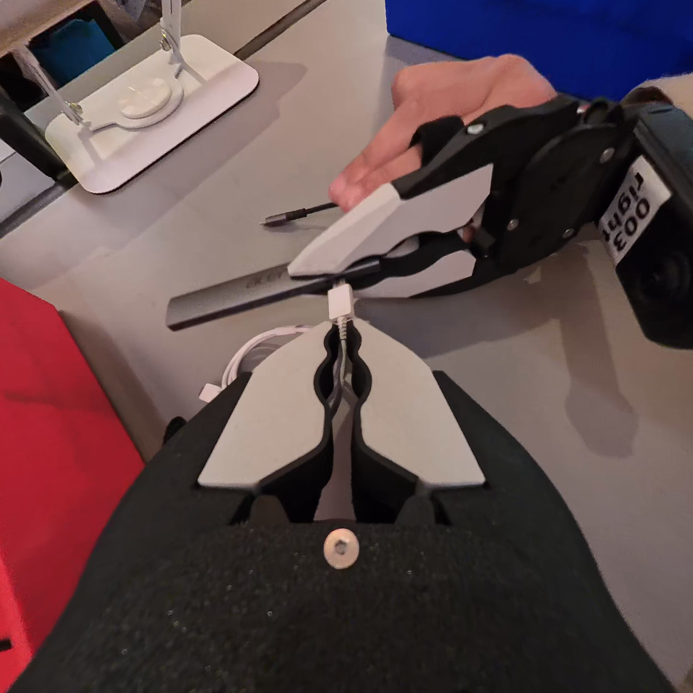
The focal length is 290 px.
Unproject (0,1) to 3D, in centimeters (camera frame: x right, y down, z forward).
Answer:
(-20.3, -20.3, 17.1)

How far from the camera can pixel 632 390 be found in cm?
17.9

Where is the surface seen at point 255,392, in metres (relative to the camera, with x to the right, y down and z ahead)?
(-0.027, 0.014, 0.087)

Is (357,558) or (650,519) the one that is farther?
(650,519)

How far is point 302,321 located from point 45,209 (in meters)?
0.315

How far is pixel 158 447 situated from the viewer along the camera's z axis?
20.5 centimetres

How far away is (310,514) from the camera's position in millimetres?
179

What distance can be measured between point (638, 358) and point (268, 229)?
11.30 inches

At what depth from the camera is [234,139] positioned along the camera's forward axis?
0.989ft

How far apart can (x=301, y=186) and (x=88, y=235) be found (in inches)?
8.41

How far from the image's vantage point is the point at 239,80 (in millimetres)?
326

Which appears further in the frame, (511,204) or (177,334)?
(177,334)

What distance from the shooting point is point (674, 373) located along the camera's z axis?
17.9 centimetres

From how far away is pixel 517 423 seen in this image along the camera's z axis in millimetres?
182

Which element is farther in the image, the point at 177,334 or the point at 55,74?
the point at 55,74

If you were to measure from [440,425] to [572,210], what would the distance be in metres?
0.146

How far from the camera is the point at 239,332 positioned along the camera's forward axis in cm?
22.7

